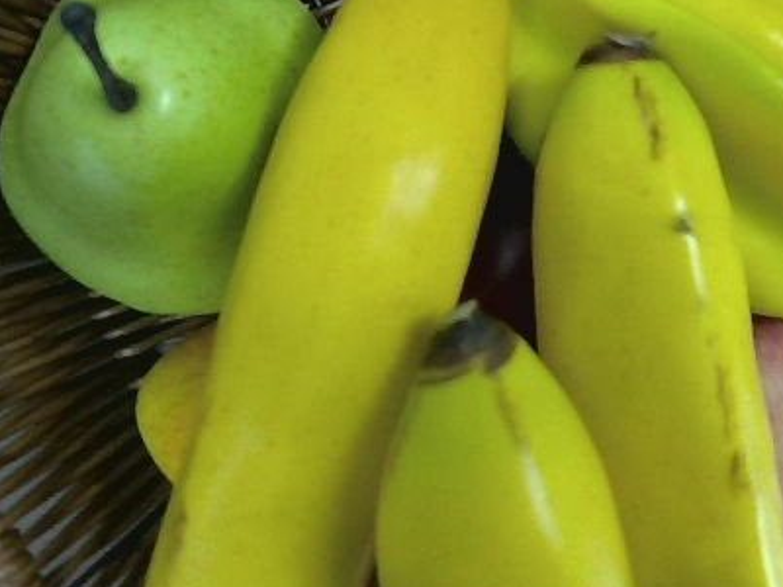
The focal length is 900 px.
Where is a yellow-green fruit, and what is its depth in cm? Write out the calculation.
Location: (500, 539)
Edge pixels: (386, 473), (603, 473)
Span in the image = 603 − 386 = 217 px
Real span ≈ 3.0 cm
Distance = focal length × real span ÷ span in the image = 900 × 3.0 ÷ 217 = 12.4 cm
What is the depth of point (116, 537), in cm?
21.1
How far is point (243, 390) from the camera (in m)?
0.144
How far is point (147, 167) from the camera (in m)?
0.160
